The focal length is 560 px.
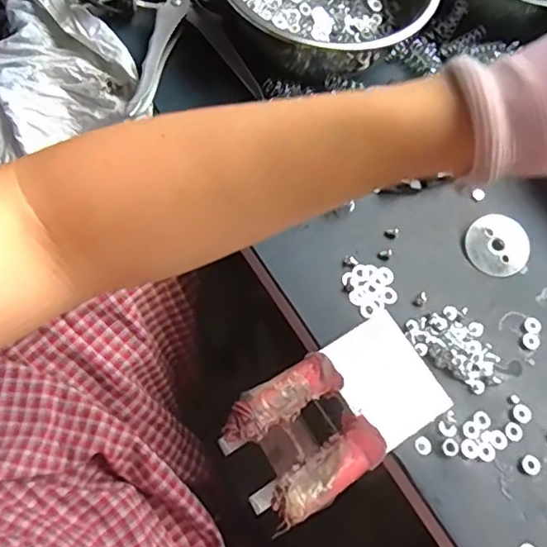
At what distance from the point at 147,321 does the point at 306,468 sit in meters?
0.210

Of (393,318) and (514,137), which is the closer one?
(514,137)

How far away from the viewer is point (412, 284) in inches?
16.48

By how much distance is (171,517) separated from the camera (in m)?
0.483

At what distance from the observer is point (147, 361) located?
19.17 inches

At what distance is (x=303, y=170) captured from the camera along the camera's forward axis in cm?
24.2

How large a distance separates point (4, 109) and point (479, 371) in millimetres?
412

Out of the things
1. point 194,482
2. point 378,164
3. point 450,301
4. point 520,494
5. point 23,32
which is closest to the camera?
point 378,164

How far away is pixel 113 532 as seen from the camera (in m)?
0.432

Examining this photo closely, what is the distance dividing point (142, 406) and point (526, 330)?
0.309 m

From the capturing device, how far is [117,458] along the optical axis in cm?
44.8

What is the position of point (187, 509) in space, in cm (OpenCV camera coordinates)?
(-6.9, 18.4, 46.8)

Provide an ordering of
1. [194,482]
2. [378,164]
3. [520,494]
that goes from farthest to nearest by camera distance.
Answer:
[194,482] → [520,494] → [378,164]

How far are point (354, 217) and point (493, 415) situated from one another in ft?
0.541

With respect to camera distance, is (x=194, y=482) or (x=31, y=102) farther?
(x=194, y=482)

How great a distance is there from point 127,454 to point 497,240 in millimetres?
332

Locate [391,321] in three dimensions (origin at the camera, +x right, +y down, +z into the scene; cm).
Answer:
(8.3, 3.2, 40.5)

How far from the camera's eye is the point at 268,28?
42.8cm

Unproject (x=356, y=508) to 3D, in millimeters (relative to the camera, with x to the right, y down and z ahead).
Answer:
(118, 330, 849)

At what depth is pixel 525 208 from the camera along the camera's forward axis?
0.448 meters

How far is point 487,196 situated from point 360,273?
13.0 centimetres

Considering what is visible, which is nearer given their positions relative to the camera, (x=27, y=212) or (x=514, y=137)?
(x=514, y=137)

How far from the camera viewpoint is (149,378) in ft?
1.628
